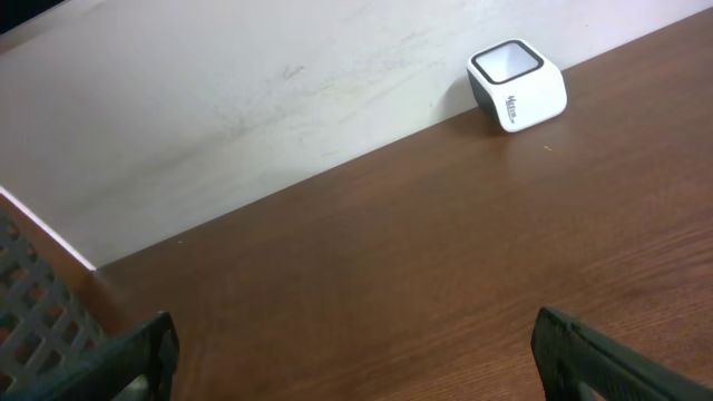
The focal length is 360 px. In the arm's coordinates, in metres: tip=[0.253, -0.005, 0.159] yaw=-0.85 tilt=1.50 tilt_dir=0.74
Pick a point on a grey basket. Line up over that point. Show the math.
Grey basket: pixel (50, 332)
Going straight down, the gripper lands: below the picture
Error right in the picture ≈ -0.299 m
Error up in the picture ≈ 0.137 m
Picture right, in the arm's axes = (cos(yaw), sin(yaw)) = (cos(-0.85), sin(-0.85)) = (0.660, -0.751)
Picture up, in the arm's axes = (-sin(yaw), cos(yaw)) = (0.751, 0.660)
Move = error right * picture right + error up * picture up = -0.299 * (0.660, -0.751) + 0.137 * (0.751, 0.660) = (-0.094, 0.315) m
Target = tip + move = (0.253, -0.005) + (-0.094, 0.315) = (0.159, 0.310) m
Length of the move = sqrt((-0.094)^2 + 0.315^2) = 0.329 m
Lined up before moving (within 0.02 m)? 0.329 >= 0.02, so no
